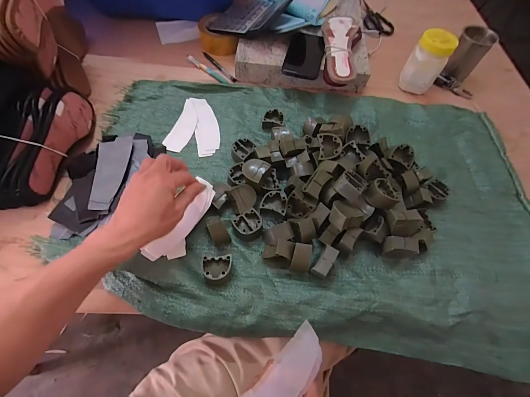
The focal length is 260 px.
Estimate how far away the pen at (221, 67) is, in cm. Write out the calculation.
Opposite edges: (202, 51), (235, 82)
True span across the line of sight ≈ 10.6 cm
Span in pixels = √((235 − 202)² + (82 − 51)²) = 45 px
Distance = focal length × true span / span in pixels = 260 × 10.6 / 45 = 61.2 cm
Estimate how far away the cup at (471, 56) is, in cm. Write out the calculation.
Opposite edges: (487, 27), (444, 76)
True span across the line of sight ≈ 15.3 cm
Span in pixels = √((487 − 444)² + (76 − 27)²) = 65 px
Distance = focal length × true span / span in pixels = 260 × 15.3 / 65 = 61.2 cm
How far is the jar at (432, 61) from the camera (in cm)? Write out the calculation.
Opposite edges: (446, 30), (408, 92)
True span across the line of sight ≈ 16.1 cm
Span in pixels = √((446 − 408)² + (92 − 30)²) = 73 px
Distance = focal length × true span / span in pixels = 260 × 16.1 / 73 = 57.3 cm
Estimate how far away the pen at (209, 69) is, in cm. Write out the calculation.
Opposite edges: (187, 56), (228, 83)
True span across the line of sight ≈ 11.6 cm
Span in pixels = √((228 − 187)² + (83 − 56)²) = 49 px
Distance = focal length × true span / span in pixels = 260 × 11.6 / 49 = 61.6 cm
